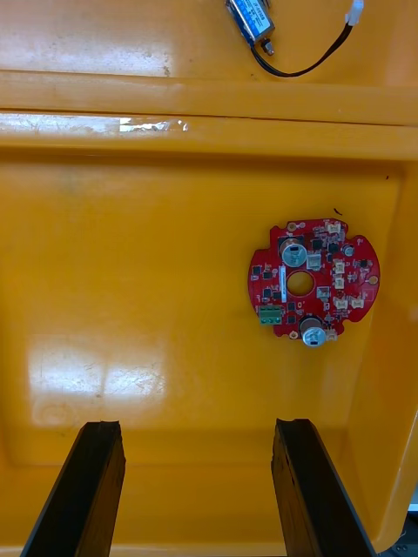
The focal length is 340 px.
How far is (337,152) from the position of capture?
161 mm

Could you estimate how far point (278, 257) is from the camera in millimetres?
238

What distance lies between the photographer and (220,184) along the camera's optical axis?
0.227 m

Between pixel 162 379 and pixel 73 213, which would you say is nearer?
pixel 73 213

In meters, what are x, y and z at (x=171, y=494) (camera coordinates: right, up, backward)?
(-0.025, -0.193, -0.291)

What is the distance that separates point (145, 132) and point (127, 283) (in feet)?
0.398

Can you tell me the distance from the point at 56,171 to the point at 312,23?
180 mm

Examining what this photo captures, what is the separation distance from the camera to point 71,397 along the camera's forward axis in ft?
0.926

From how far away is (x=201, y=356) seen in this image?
272 millimetres

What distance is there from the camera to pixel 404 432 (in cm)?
22.6

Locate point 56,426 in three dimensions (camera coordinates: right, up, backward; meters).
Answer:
(-0.124, -0.135, -0.292)

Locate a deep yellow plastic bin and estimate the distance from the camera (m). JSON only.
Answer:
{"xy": [131, 261], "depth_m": 0.244}

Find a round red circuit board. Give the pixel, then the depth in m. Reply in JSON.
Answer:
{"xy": [313, 283], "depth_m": 0.243}

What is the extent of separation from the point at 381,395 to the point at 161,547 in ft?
0.675

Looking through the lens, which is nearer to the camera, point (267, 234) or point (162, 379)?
point (267, 234)

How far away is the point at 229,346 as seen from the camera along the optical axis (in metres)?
0.270

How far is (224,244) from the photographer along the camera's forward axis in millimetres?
241

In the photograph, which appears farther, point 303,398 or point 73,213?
point 303,398

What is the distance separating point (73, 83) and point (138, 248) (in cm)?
11.5
